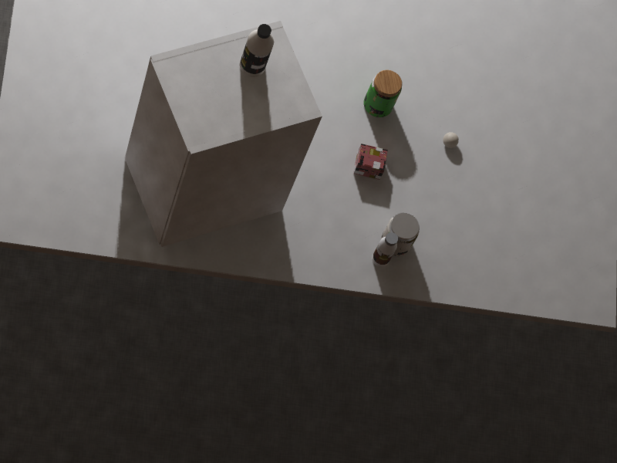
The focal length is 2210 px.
How far does the point at (220,285) lie from the point of view of this shot?
A) 3.41 metres
B) 6.28 metres
B
From this vantage point, how far off is the ball at pixel (450,140)?
A) 5.57 metres
B) 1.35 metres
C) 2.74 metres
D) 11.29 metres
A
How far away from the viewer does the jar at pixel (403,231) sit?
A) 10.55 metres
B) 5.37 metres
B
What is the distance between the camera and the bottle at pixel (257,51)?
A) 9.28 metres
B) 4.88 metres
B
What's the range from the camera to the point at (245,214)?
A) 3.25 metres
B) 14.59 metres
C) 8.84 metres
D) 5.36 metres
D
camera to the point at (264,123) distance pls
A) 4.94 metres
B) 7.01 metres
C) 2.45 metres
D) 3.48 metres
A
Give the depth of the point at (142,107) relative to the camera.
A) 17.81 metres
B) 9.56 metres
C) 5.13 metres
D) 33.18 metres
C
